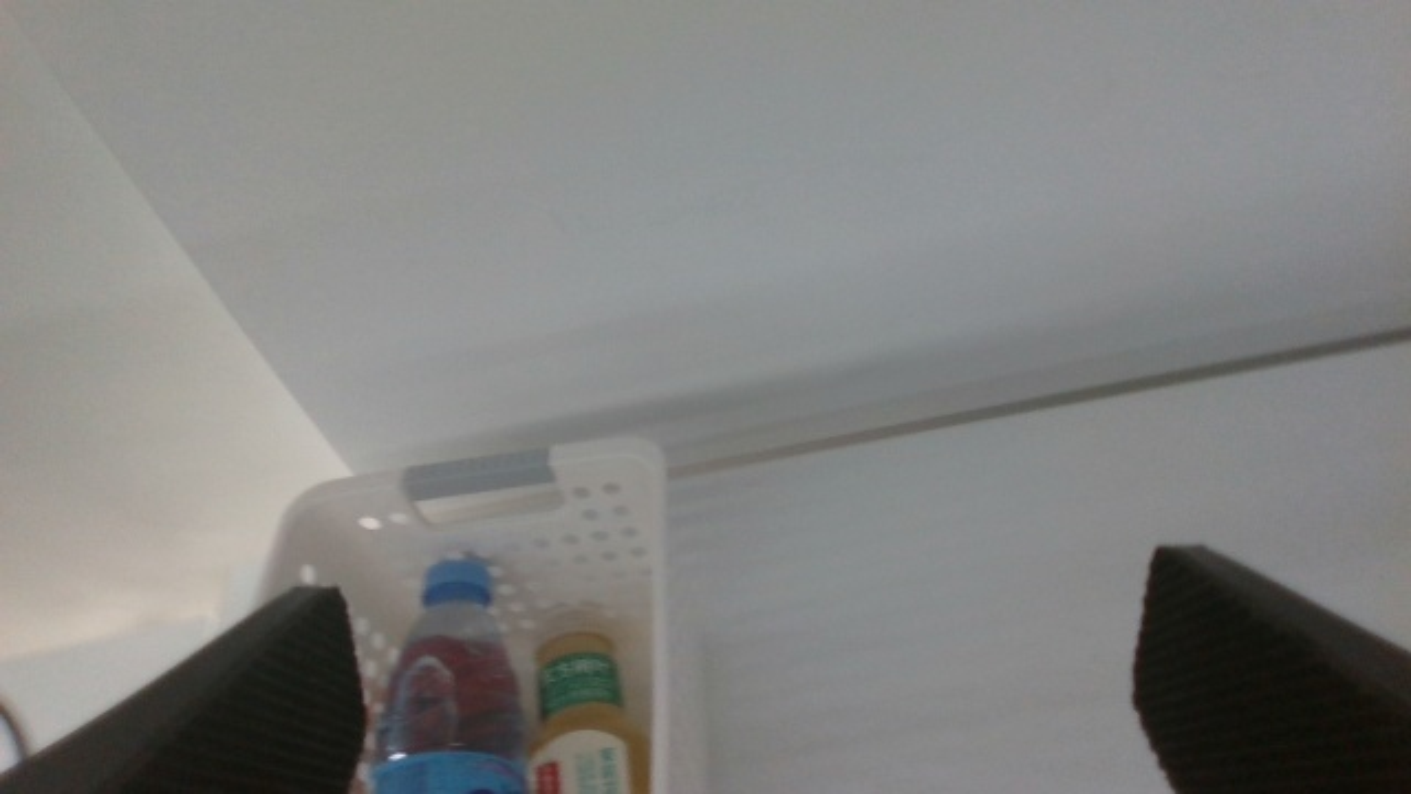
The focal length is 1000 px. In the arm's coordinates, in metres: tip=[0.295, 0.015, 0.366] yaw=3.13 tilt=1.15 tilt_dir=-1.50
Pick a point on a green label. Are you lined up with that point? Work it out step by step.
Green label: at (580, 680)
Spot straight below the gripper: below the picture
Error right in the picture ≈ -0.130 m
Error up in the picture ≈ 0.178 m
Picture right, in the arm's axes = (cos(yaw), sin(yaw)) = (cos(3.13), sin(3.13)) = (-1.000, 0.012)
Picture up, in the arm's axes = (-sin(yaw), cos(yaw)) = (-0.012, -1.000)
Move = error right * picture right + error up * picture up = -0.130 * (-1.000, 0.012) + 0.178 * (-0.012, -1.000) = (0.128, -0.180) m
Goal = tip + move = (0.295, 0.015) + (0.128, -0.180) = (0.423, -0.165) m
Distance to move = sqrt(0.128^2 + (-0.180)^2) = 0.221 m
Lined up (within 0.02 m)? 0.221 >= 0.02, so no
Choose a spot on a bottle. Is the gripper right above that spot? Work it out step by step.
Bottle: at (453, 717)
Spot straight below the gripper: below the picture
Error right in the picture ≈ -0.164 m
Error up in the picture ≈ 0.134 m
Picture right, in the arm's axes = (cos(yaw), sin(yaw)) = (cos(3.13), sin(3.13)) = (-1.000, 0.012)
Picture up, in the arm's axes = (-sin(yaw), cos(yaw)) = (-0.012, -1.000)
Move = error right * picture right + error up * picture up = -0.164 * (-1.000, 0.012) + 0.134 * (-0.012, -1.000) = (0.162, -0.136) m
Goal = tip + move = (0.295, 0.015) + (0.162, -0.136) = (0.457, -0.121) m
Distance to move = sqrt(0.162^2 + (-0.136)^2) = 0.212 m
Lined up (within 0.02 m)? 0.212 >= 0.02, so no
